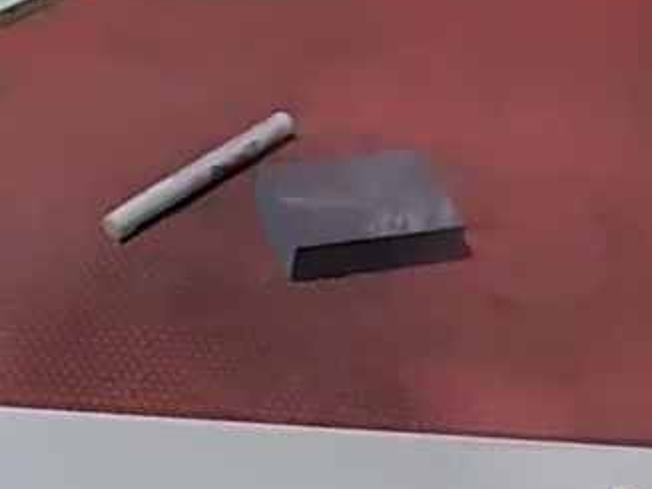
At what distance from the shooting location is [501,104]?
740 mm

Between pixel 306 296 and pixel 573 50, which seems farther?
pixel 573 50

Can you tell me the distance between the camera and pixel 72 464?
50.0 centimetres

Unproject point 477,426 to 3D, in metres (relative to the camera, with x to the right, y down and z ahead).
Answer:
(0.073, 0.088, 0.567)

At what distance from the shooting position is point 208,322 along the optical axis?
1.962ft

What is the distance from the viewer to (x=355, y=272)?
0.623 metres

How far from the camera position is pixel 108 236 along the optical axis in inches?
24.54

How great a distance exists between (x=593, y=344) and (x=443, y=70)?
227 millimetres

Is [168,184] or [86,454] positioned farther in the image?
[168,184]

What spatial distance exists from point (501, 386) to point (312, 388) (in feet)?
0.311

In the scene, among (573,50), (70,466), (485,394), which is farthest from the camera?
(573,50)

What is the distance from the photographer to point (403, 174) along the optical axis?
655 millimetres

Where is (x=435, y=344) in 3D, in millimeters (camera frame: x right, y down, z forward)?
(55, 51, 592)

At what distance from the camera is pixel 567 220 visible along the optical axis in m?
0.687

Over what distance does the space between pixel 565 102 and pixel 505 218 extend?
102 mm

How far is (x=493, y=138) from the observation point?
0.723m

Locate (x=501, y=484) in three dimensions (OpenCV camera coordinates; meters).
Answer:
(0.077, 0.105, 0.517)

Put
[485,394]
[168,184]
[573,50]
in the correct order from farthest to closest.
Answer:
1. [573,50]
2. [168,184]
3. [485,394]

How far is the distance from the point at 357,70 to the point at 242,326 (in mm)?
229

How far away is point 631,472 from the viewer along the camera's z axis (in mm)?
523

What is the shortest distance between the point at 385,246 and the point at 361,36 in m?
0.206

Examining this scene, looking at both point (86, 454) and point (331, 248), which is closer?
point (86, 454)

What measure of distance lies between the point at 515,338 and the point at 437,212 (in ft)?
0.268
